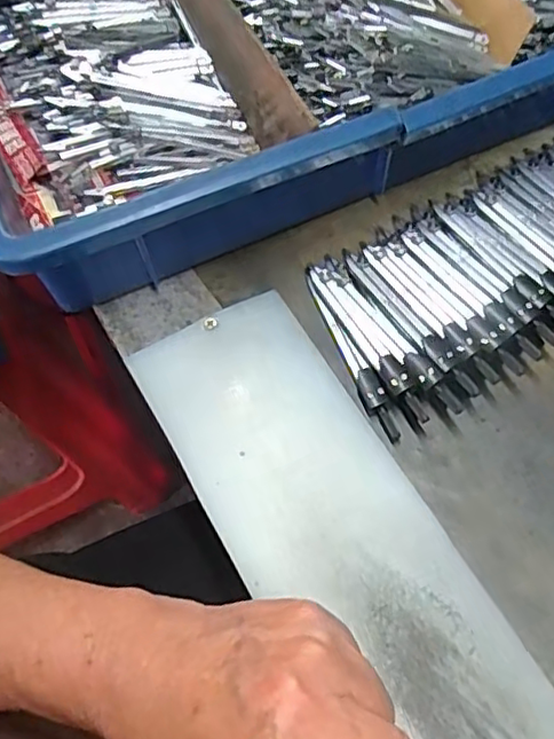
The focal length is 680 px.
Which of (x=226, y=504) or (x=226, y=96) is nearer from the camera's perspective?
(x=226, y=504)

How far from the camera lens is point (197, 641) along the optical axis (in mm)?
240

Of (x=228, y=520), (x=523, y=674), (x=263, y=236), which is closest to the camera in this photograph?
(x=523, y=674)

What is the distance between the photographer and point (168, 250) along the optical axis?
14.67 inches

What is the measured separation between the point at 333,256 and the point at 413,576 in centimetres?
18.9

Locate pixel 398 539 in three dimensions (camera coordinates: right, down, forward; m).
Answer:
(0.059, 0.081, 0.322)

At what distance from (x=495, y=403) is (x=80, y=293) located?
0.749ft

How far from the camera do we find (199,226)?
1.181 feet

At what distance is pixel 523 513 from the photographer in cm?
33.3

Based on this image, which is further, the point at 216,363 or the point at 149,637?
the point at 216,363

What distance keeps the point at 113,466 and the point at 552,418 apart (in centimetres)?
63.0

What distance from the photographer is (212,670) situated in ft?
0.74

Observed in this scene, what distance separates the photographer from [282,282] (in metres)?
0.40

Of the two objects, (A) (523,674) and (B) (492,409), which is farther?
(B) (492,409)

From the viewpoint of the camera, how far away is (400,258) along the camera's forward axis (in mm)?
396

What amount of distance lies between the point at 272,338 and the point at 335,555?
122 millimetres

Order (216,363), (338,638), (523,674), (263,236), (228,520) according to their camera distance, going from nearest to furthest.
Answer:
(338,638)
(523,674)
(228,520)
(216,363)
(263,236)

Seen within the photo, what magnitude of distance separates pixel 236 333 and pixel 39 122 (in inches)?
7.74

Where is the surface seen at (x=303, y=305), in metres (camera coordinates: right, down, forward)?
(0.017, -0.037, 0.394)

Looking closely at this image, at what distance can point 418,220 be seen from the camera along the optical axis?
410 millimetres

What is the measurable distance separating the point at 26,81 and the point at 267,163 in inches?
8.08

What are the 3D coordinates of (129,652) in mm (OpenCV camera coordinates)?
(-49, 96, 238)

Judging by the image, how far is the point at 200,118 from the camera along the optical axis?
433mm
